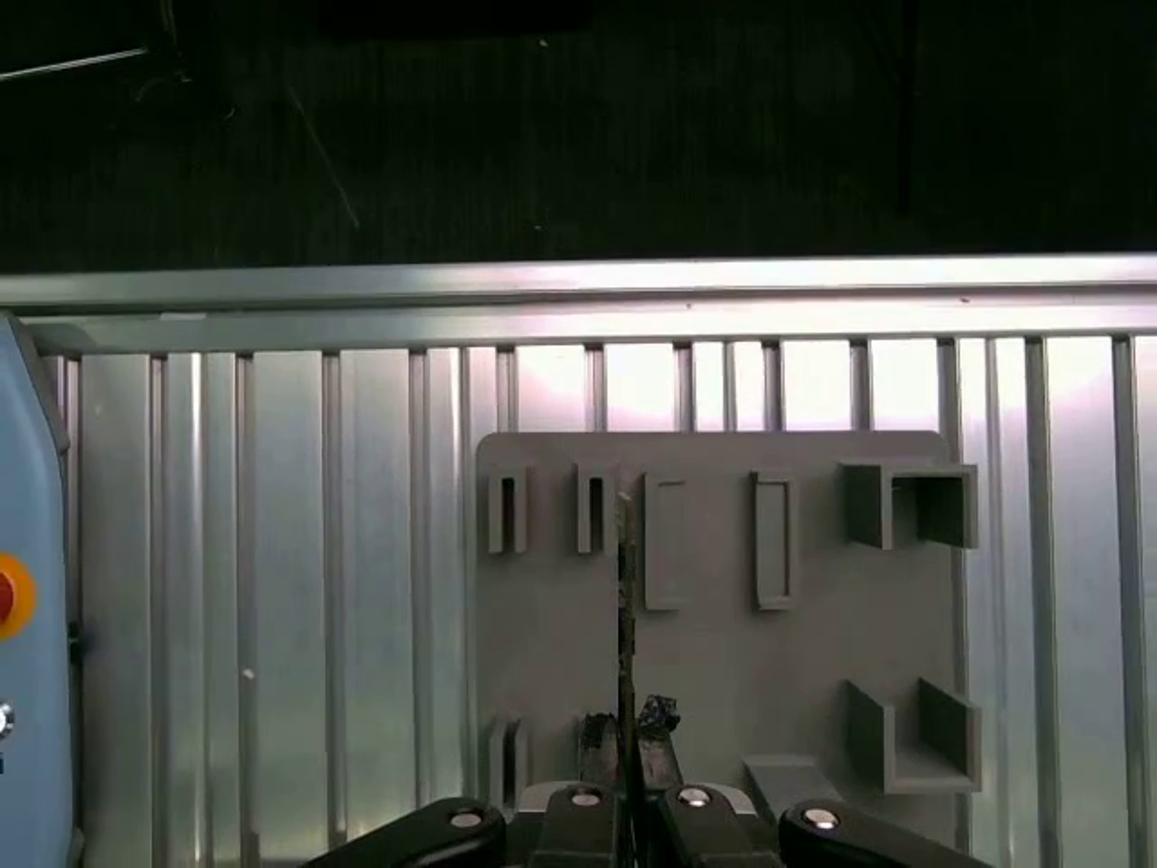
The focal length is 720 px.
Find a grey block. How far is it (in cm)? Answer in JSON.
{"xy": [926, 496], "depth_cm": 30.4}
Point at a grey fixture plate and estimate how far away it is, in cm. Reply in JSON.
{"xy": [801, 641], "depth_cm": 31.1}
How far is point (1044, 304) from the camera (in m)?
0.320
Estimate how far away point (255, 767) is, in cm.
31.8
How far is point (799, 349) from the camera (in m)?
0.320
